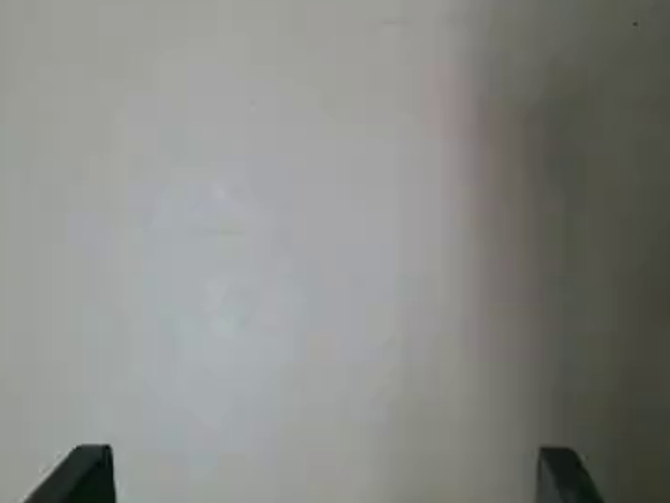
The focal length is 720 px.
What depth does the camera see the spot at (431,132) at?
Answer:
0.556 m
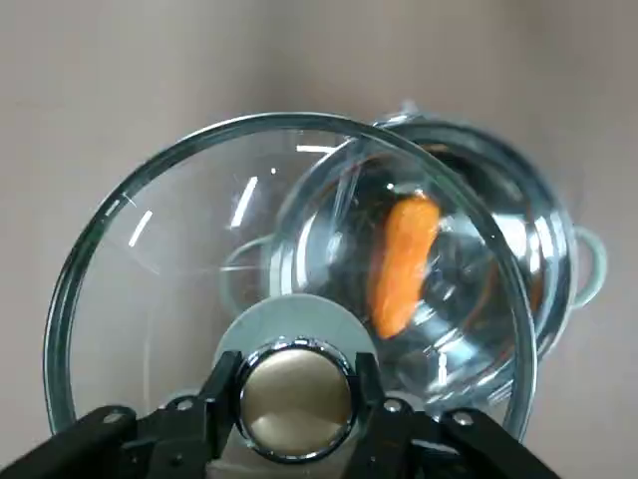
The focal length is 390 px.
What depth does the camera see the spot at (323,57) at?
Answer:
0.397 m
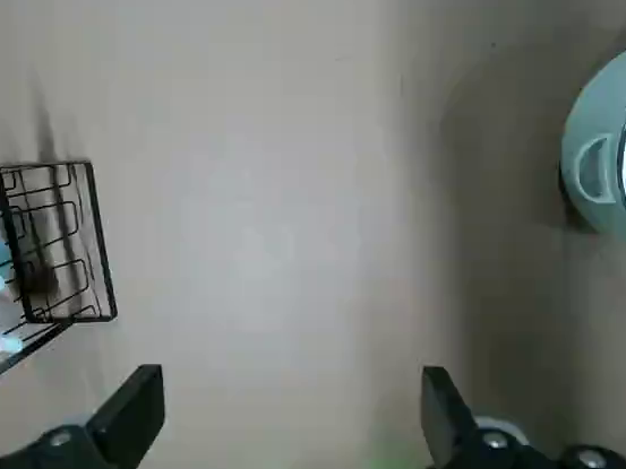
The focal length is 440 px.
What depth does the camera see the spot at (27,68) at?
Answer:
0.567 m
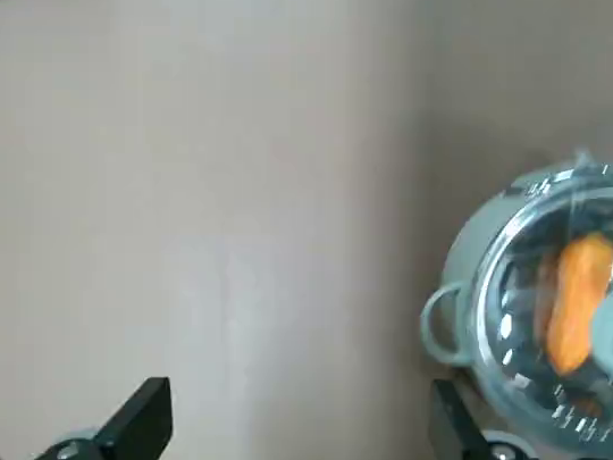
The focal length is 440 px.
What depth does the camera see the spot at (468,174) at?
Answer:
0.482 m
